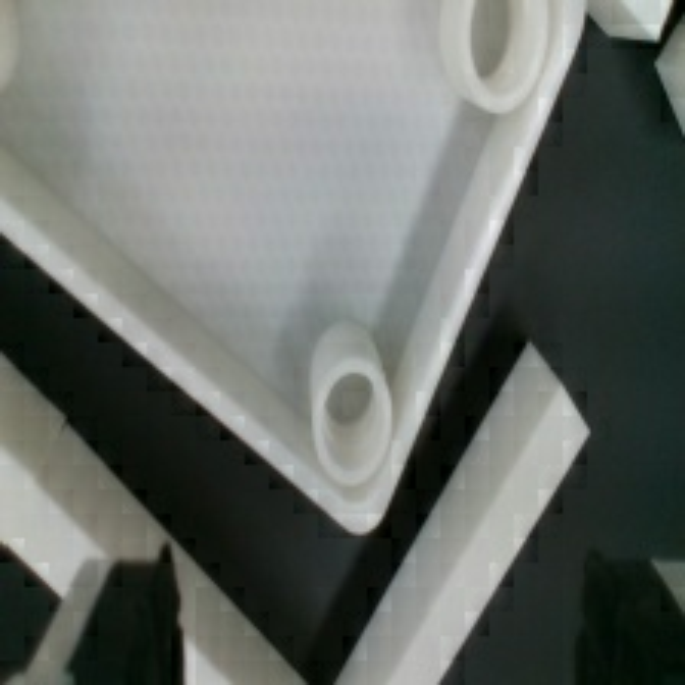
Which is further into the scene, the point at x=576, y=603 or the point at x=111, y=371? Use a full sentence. In terms of distance to the camera, between the point at x=576, y=603 and the point at x=111, y=371 the larger belongs to the point at x=576, y=603.
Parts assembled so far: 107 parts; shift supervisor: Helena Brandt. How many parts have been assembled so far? So far, 107 parts have been assembled.
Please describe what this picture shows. The picture shows a white, shallow tray-like piece with short tubes inside its corners, surrounded by white bars on a dark surface, with dark gripper fingers at the lower edge.
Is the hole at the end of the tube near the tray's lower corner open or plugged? Open and unplugged.
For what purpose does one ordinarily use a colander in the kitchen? A colander is ordinarily used to drain water from foods such as pasta or washed vegetables.
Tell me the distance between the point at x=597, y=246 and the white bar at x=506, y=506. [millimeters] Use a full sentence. A straight line from the point at x=597, y=246 to the white bar at x=506, y=506 would be 82 millimetres long.
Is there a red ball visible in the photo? No, there is no red ball visible in the photo.
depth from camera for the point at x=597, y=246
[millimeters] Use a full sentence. Relative to the camera, the point at x=597, y=246 sits at a depth of 228 millimetres.
